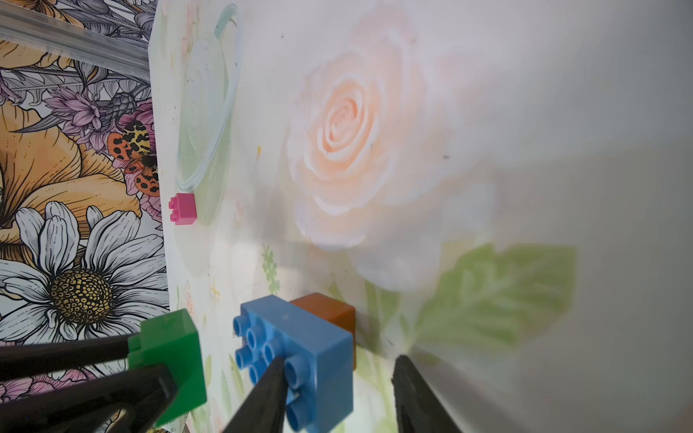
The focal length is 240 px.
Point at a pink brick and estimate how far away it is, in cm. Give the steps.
Position in the image: (182, 209)
Opposite edges: (181, 193), (184, 224)
Apparent span = sqrt((184 - 181)^2 + (224 - 193)^2) = 31 px
Physical span: about 3.7 cm
Distance from the camera = focal length * physical span / apparent span = 240 * 3.7 / 31 = 28.6 cm
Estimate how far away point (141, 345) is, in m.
0.101
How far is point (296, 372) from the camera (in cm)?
8.8
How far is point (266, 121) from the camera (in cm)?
17.3
